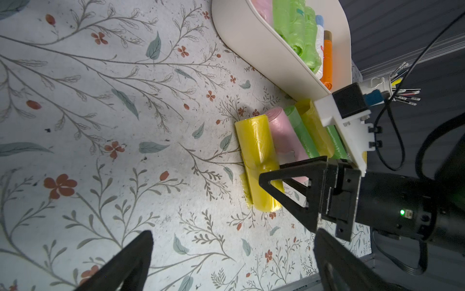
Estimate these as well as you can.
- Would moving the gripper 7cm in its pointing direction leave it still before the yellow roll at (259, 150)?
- yes
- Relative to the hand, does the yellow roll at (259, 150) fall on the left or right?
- right
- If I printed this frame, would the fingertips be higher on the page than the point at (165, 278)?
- yes
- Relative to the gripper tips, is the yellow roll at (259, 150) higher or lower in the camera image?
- higher
